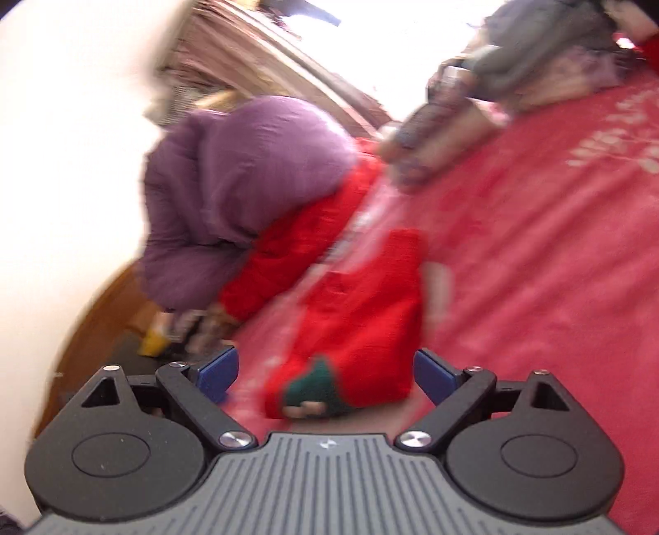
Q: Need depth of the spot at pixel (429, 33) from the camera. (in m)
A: 2.278 metres
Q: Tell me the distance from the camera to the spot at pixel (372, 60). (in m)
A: 2.632 metres
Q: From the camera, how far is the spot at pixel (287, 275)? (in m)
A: 0.726 metres
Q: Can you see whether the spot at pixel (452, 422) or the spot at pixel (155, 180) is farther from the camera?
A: the spot at pixel (155, 180)
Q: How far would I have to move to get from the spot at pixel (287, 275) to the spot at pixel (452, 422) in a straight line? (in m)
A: 0.677 metres
